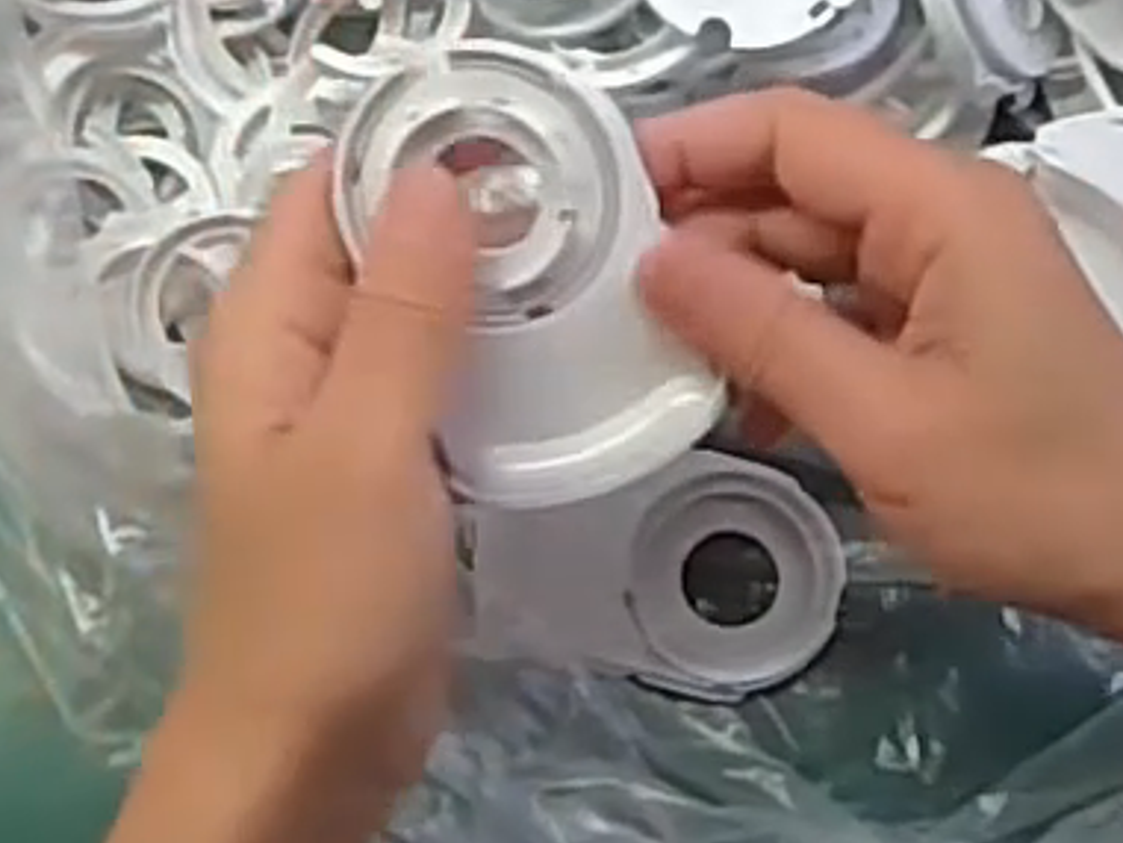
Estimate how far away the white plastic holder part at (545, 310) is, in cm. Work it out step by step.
Edges: (439, 49), (603, 495)
Physical span ≈ 8.8 cm
Apparent span = √((603 - 439)² + (495 - 49)²) = 475 px
Focal length ≈ 1680 px
Depth = focal length · physical span / apparent span = 1680 · 8.8 / 475 = 31.1 cm
